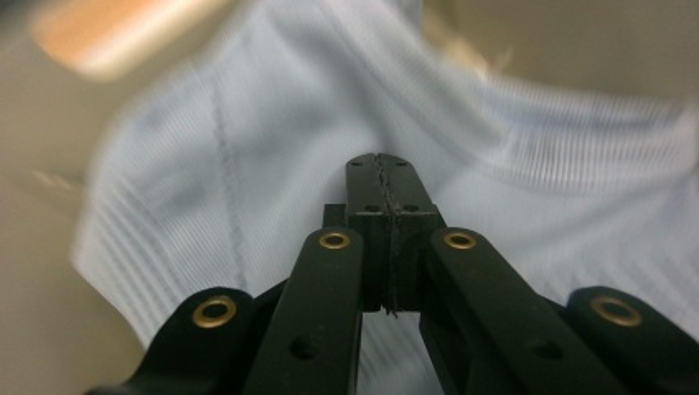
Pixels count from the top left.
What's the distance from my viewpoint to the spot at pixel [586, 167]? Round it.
14 cm.

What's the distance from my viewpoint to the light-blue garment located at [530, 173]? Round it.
14 cm.

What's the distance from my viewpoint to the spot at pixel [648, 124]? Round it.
14 cm.

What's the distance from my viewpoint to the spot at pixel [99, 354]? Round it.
12 cm.

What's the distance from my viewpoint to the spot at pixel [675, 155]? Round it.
13 cm.

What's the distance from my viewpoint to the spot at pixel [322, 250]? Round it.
7 cm.

